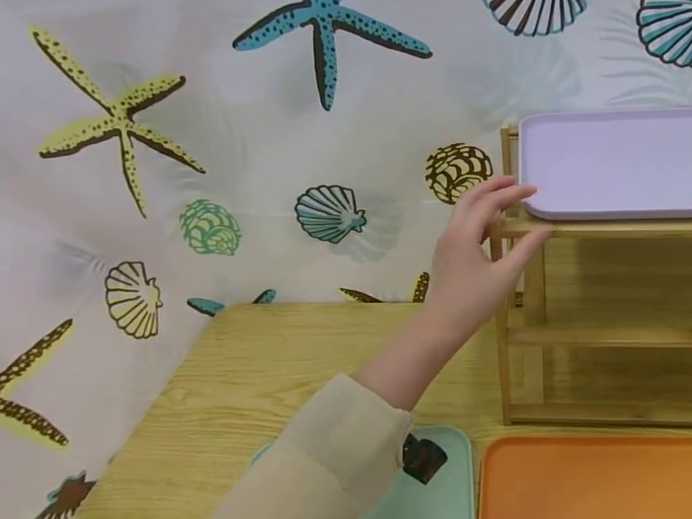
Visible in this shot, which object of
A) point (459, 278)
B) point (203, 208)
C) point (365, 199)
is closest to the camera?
point (459, 278)

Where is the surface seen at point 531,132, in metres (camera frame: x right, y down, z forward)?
(0.183, -0.143, 0.500)

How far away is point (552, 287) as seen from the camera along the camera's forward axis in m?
0.528

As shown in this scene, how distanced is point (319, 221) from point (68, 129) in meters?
0.268

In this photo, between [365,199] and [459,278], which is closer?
[459,278]

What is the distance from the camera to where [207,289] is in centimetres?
83.7

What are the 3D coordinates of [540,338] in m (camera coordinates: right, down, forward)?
(0.181, 0.084, 0.473)

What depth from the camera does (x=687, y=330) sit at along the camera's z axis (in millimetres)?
432

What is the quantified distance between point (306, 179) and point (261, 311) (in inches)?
11.08

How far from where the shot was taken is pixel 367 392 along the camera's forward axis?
1.153 feet

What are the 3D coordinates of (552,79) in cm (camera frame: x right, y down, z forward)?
(21.0, -21.0, 50.9)

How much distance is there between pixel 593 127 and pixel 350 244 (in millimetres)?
374

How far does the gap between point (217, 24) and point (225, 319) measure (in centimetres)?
46.5

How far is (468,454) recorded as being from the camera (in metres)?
0.551

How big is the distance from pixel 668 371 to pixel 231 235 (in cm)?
60.6

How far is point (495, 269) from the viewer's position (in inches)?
14.26

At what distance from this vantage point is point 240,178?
0.705m

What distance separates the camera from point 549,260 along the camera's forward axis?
1.854 ft

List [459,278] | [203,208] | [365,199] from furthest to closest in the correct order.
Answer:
[203,208], [365,199], [459,278]

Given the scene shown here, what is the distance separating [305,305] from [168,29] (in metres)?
0.434

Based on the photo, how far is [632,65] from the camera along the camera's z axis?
1.564 ft

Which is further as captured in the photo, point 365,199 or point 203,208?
point 203,208
